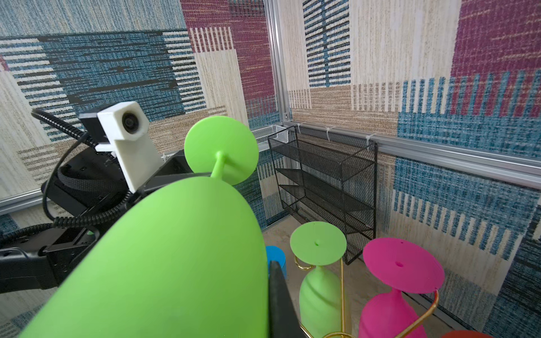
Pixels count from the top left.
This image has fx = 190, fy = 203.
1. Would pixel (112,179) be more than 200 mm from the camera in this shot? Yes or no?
Yes.
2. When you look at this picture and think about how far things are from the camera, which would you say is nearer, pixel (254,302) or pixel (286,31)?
Pixel (254,302).
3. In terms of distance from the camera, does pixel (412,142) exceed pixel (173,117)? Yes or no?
No.
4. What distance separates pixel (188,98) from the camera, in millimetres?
607 mm.
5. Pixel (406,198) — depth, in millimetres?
481 mm.
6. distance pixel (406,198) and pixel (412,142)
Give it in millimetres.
160 mm.
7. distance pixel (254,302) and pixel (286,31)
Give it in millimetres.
748 mm.
